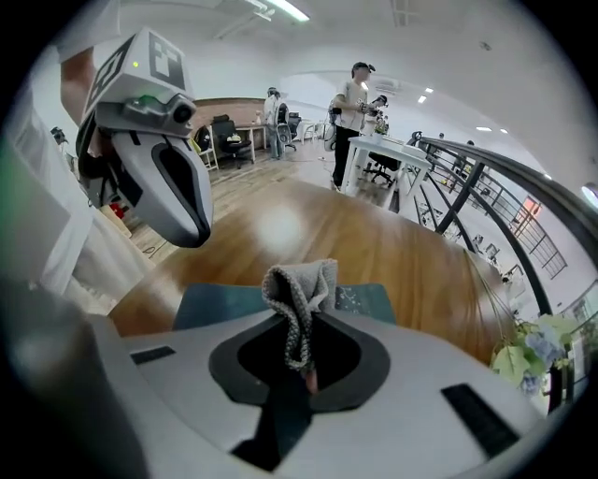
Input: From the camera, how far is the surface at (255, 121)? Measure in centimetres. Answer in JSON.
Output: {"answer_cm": 271.6}
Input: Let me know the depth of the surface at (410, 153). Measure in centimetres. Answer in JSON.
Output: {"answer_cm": 107.3}
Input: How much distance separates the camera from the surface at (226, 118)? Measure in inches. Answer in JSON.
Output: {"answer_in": 80.9}
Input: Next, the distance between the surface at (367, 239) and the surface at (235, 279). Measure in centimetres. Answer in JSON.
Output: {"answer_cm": 19.2}
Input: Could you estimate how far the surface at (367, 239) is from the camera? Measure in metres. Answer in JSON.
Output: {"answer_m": 0.208}
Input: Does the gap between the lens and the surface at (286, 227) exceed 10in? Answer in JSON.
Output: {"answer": false}
